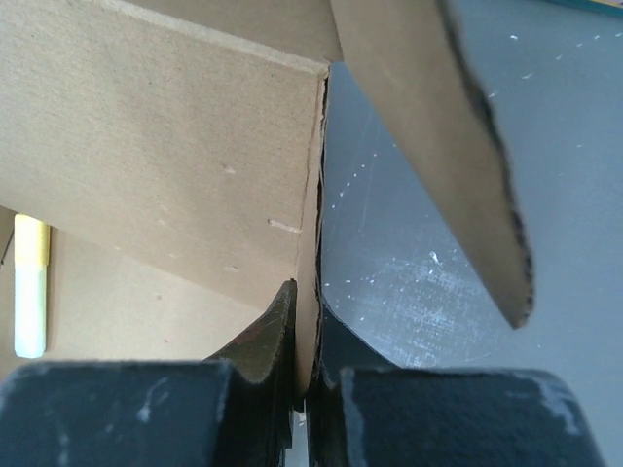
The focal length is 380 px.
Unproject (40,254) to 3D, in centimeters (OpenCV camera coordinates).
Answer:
(-21.1, 1.4, 29.4)

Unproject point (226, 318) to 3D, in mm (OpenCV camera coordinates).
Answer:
(-66, 63, 294)

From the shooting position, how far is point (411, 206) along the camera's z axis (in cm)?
27.7

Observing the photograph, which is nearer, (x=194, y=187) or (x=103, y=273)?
(x=194, y=187)

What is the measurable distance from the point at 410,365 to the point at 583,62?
9.63 inches

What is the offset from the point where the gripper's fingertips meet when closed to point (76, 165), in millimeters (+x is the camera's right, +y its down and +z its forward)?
(-94, -50, 7)

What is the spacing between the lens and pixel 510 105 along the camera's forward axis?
26.6 centimetres

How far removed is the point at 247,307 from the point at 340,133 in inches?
5.84

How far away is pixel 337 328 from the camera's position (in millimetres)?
97

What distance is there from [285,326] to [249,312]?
0.658 feet

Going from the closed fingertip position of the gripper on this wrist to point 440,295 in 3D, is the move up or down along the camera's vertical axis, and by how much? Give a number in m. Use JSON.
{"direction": "down", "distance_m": 0.023}

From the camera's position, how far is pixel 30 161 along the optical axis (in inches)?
6.60

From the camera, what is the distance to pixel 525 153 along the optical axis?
10.49 inches

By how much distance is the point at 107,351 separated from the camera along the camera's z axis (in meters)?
0.306

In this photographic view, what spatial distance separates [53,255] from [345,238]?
23.5 cm

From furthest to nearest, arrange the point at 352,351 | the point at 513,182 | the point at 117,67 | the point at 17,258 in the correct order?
1. the point at 17,258
2. the point at 513,182
3. the point at 117,67
4. the point at 352,351

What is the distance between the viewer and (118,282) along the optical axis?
0.302 metres

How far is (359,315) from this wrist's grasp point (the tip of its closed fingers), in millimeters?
148

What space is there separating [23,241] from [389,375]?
340 mm

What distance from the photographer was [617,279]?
263mm

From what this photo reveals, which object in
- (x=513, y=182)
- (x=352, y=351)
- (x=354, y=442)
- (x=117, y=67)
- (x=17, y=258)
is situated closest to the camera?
(x=354, y=442)

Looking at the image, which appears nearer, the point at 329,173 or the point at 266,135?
the point at 266,135

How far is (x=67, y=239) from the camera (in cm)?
30.1

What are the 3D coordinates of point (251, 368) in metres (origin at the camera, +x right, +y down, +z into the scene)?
(-0.011, 0.025, 0.071)

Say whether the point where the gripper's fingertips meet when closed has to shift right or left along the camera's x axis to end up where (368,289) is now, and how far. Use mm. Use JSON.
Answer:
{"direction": "right", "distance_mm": 46}

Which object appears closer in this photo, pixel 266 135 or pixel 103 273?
pixel 266 135

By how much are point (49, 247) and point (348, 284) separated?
24.0 centimetres
